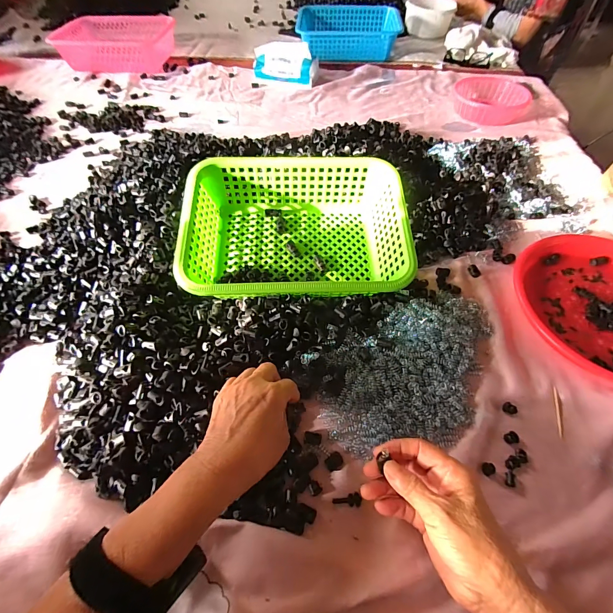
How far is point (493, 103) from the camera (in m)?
0.751
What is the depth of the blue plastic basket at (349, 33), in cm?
96.5
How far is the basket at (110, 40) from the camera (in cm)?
93.2
